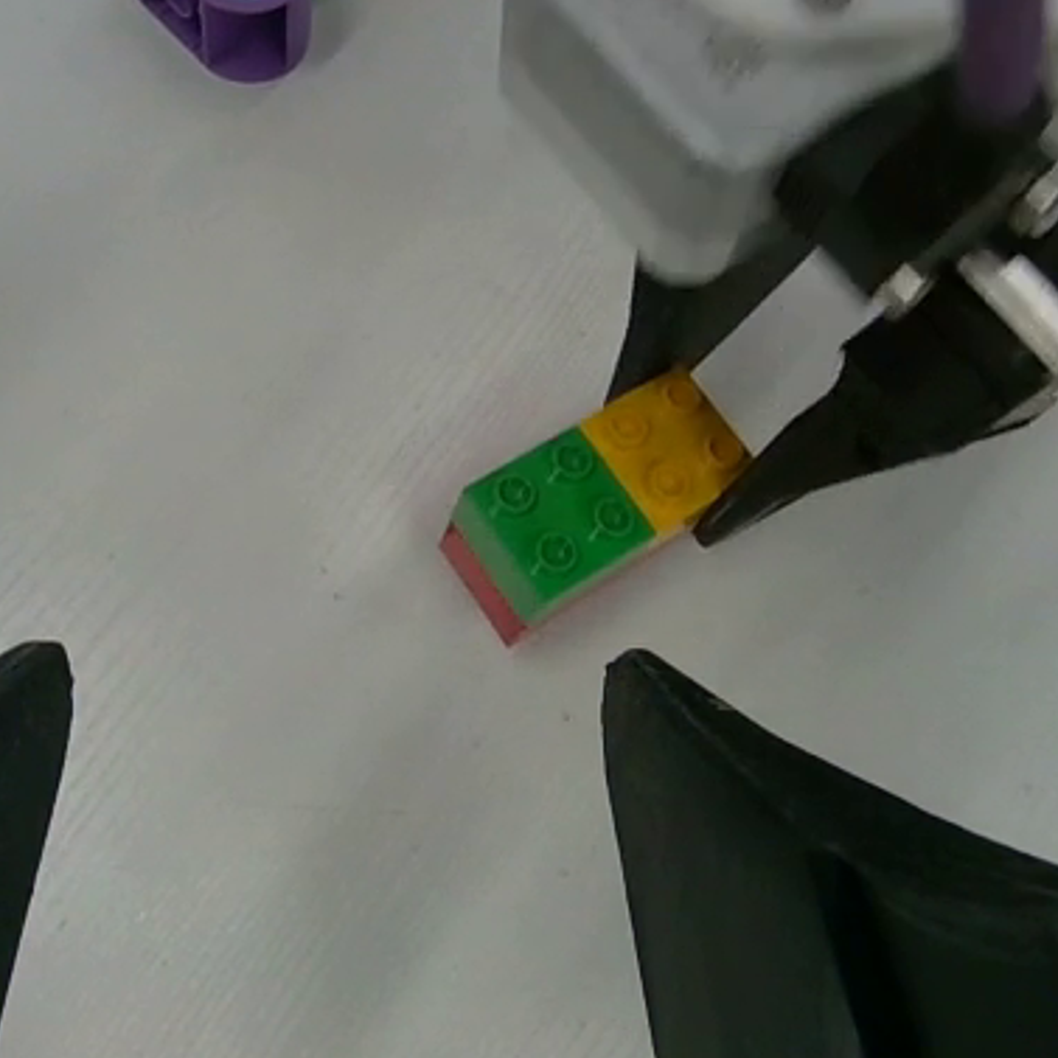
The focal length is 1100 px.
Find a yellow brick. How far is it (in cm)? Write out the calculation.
Position in the image: (663, 439)
Edges: (630, 394), (711, 502)
Apparent size = √((711 − 630)² + (502 − 394)²) = 135 px
Real size ≈ 3.1 cm
Depth = focal length × real size / apparent size = 1100 × 3.1 / 135 = 25.3 cm
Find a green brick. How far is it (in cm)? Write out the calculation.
Position in the image: (551, 523)
Edges: (511, 462), (590, 581)
Apparent size = √((590 − 511)² + (581 − 462)²) = 143 px
Real size ≈ 3.2 cm
Depth = focal length × real size / apparent size = 1100 × 3.2 / 143 = 24.6 cm
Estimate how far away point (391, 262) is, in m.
0.32
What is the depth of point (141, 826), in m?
0.27
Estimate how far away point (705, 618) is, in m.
0.30
